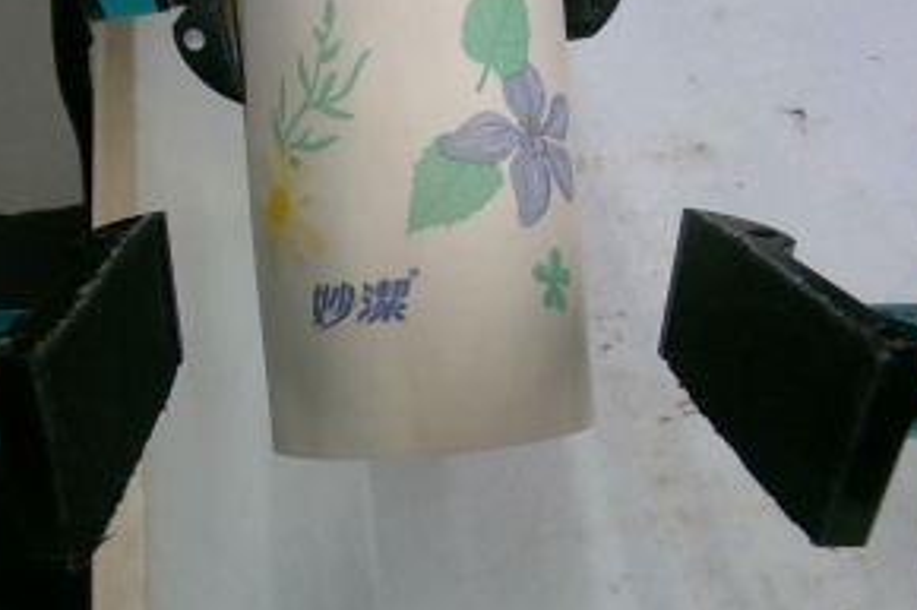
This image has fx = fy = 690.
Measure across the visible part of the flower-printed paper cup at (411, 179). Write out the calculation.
Actual span ≈ 4.6 cm
Opposite edges: (252, 187), (571, 172)
Span in pixels = √((571 - 252)² + (187 - 172)²) = 319 px
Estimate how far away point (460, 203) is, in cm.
8.9
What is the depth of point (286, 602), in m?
0.18
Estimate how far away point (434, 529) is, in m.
0.19
